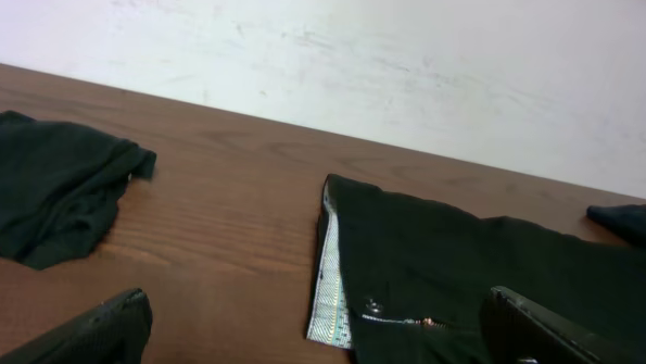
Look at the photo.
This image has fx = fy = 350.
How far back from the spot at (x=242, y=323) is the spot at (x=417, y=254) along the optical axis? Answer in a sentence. The spot at (x=417, y=254) is more remote from the camera than the spot at (x=242, y=323) by 0.110 m.
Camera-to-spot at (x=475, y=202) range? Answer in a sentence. The camera sees the spot at (x=475, y=202) at a depth of 0.561 m.
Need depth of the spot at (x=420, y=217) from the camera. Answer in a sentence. Along the camera's viewing axis, the spot at (x=420, y=217) is 0.437 m out.
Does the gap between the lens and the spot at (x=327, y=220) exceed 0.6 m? no
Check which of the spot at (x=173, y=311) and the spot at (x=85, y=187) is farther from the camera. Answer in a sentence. In this photo, of the spot at (x=173, y=311) and the spot at (x=85, y=187), the more distant one is the spot at (x=85, y=187).
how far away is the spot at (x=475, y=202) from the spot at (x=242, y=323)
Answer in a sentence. The straight-line distance between the spot at (x=242, y=323) and the spot at (x=475, y=202) is 0.426 m.
